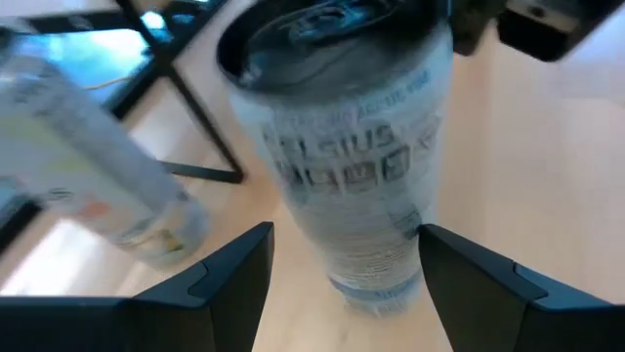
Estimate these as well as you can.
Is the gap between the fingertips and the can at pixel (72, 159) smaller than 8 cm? No.
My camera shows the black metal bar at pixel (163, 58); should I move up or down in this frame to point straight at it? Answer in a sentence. Going by the hand-eye camera, the hand must shift toward the black metal bar at pixel (163, 58) up.
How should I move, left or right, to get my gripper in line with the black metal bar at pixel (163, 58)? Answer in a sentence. Relative to my fingers, the black metal bar at pixel (163, 58) is on my left.
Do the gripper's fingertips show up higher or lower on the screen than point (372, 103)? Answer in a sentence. In the photo, the gripper's fingertips appear lower than point (372, 103).
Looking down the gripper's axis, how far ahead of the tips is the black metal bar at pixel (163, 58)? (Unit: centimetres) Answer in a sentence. Measured along the approach axis, the fingertips are short of the black metal bar at pixel (163, 58) by 8.9 cm.
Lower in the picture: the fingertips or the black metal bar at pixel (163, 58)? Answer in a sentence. In the picture, the fingertips appear lower than the black metal bar at pixel (163, 58).
